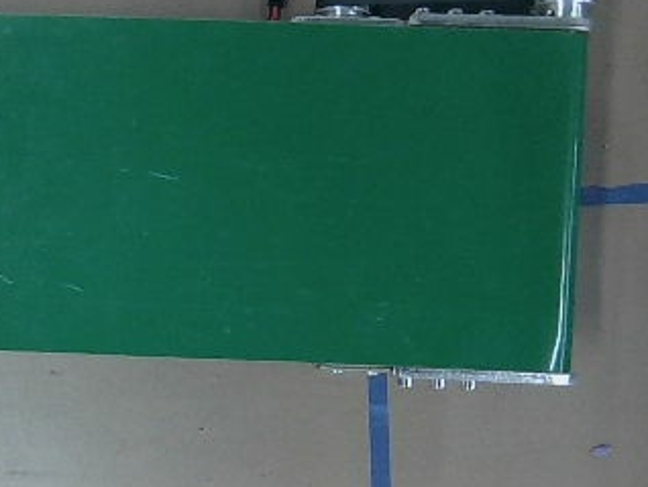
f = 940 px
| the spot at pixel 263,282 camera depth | 43 centimetres |
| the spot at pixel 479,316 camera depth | 44 centimetres |
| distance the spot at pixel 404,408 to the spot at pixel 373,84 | 17 centimetres |
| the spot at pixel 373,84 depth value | 43 centimetres |
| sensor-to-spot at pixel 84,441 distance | 48 centimetres |
